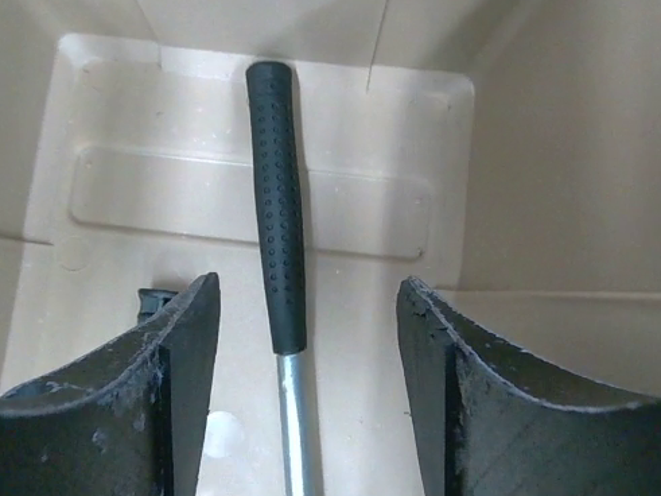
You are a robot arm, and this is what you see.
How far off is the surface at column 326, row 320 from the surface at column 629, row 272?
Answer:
around 14 centimetres
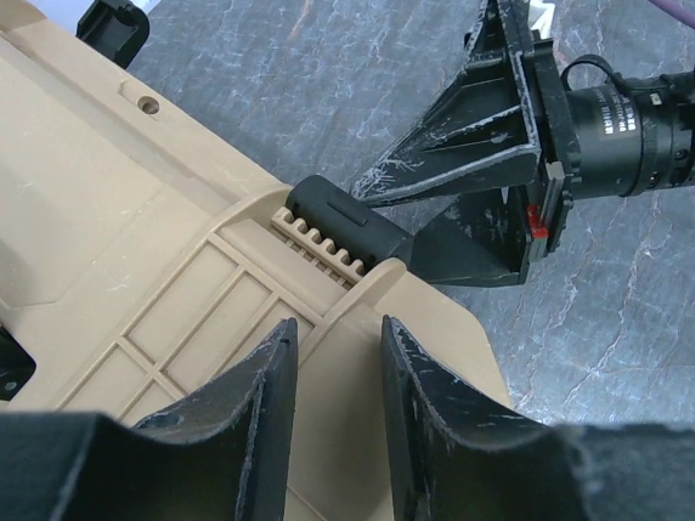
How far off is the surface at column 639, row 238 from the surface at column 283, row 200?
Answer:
around 31 centimetres
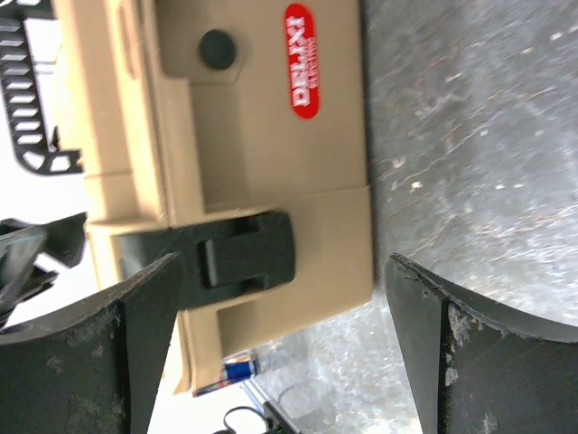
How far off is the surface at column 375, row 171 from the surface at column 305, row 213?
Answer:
around 8 centimetres
